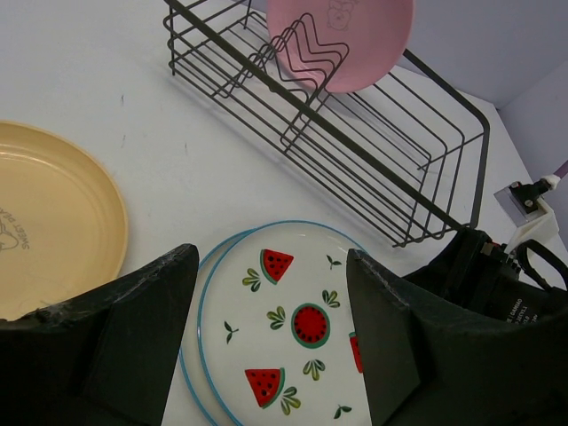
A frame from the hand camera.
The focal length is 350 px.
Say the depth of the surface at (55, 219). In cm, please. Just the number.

28.6

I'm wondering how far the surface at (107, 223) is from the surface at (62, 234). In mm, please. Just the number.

35

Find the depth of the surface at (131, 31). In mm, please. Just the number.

427

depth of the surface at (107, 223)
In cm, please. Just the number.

30.0

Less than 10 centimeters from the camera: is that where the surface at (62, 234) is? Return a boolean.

false

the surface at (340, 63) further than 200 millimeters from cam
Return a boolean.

true

